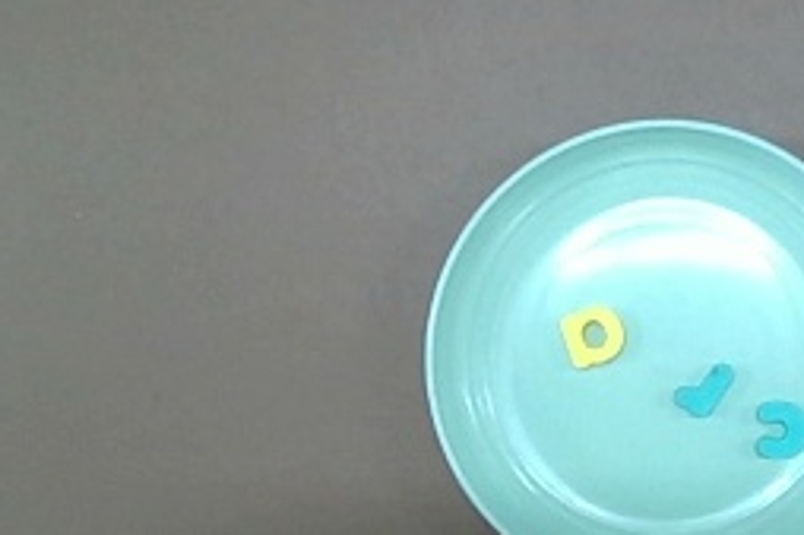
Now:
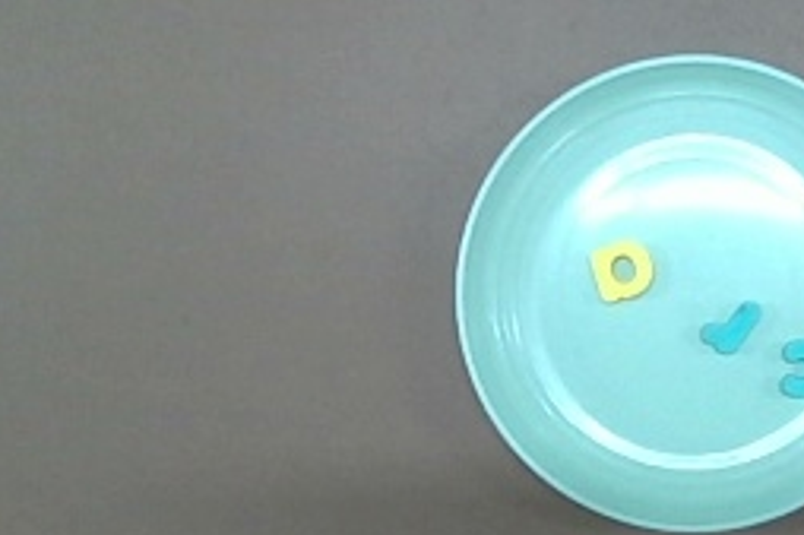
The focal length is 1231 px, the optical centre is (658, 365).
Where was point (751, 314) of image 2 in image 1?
[724, 377]
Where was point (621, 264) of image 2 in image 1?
[592, 330]
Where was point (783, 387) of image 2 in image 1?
[759, 449]
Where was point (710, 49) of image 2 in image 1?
[676, 111]
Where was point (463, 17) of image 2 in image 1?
[429, 87]
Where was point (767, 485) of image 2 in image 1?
out of view
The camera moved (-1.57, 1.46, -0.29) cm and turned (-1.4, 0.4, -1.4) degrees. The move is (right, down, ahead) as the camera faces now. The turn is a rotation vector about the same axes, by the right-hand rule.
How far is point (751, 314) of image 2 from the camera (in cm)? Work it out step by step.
In image 1: (724, 377)
Lens distortion: small
Corrected for the turn = (724, 377) rotated by (1.4, -0.4, 1.4) degrees = (715, 348)
Parallax in x = 715 - 751 = -36 px
Pixels from centre = 715 - 658 = 57 px
Depth = (focal length · move right - pixels from centre · move ahead) / parallax = (1231 · (-1.57) - 57 · (-0.29)) / (-36) = (-1932.67 - (-16.53)) / (-36) = -1916.14 / (-36) = 53.2 cm
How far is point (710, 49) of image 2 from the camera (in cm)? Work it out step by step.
In image 1: (676, 111)
Lens distortion: small
Corrected for the turn = (676, 111) rotated by (1.4, -0.4, 1.4) degrees = (674, 80)
Parallax in x = 674 - 710 = -36 px
Pixels from centre = 674 - 658 = 16 px
Depth = (focal length · move right - pixels from centre · move ahead) / parallax = (1231 · (-1.57) - 16 · (-0.29)) / (-36) = (-1932.67 - (-4.64)) / (-36) = -1928.03 / (-36) = 53.6 cm
